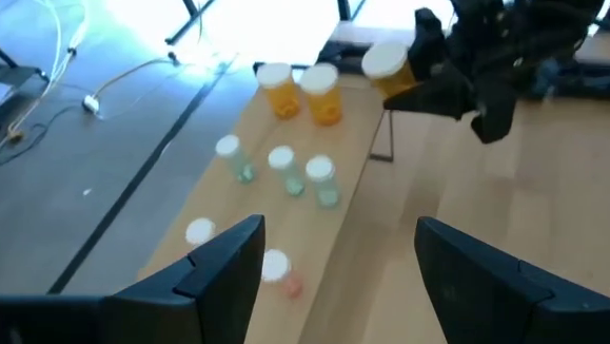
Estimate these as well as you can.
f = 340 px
> Please tell me the depth of the surface at x=325, y=198 as seen from the camera.
373 mm.
> Could you estimate how far the surface at x=255, y=206 is from the camera?
408 mm.
> Could you check which is nearer to the camera, the surface at x=305, y=178 or the surface at x=118, y=237?
The surface at x=305, y=178.
> Measure how much further back the surface at x=507, y=177 is relative to the surface at x=562, y=266.
92 mm.
> what is distance of the surface at x=568, y=227 to the camera
445 mm.
> how far apart the surface at x=562, y=266 and the surface at x=325, y=198
318 mm.
> If you measured straight from the surface at x=568, y=227 to the surface at x=305, y=178 with a ruler, what would you get?
358 mm.
